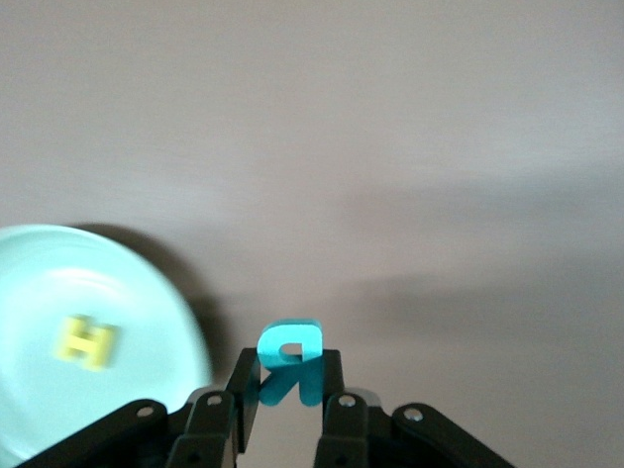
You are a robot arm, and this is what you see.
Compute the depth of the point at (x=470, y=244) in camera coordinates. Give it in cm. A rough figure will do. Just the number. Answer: 25
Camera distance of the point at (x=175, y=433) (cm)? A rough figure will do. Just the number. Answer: 11
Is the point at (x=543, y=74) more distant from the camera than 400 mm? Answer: no
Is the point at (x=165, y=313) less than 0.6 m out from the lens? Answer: yes
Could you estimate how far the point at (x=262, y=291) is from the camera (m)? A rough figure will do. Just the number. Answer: 0.26
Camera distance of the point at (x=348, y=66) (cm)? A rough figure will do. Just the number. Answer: 25
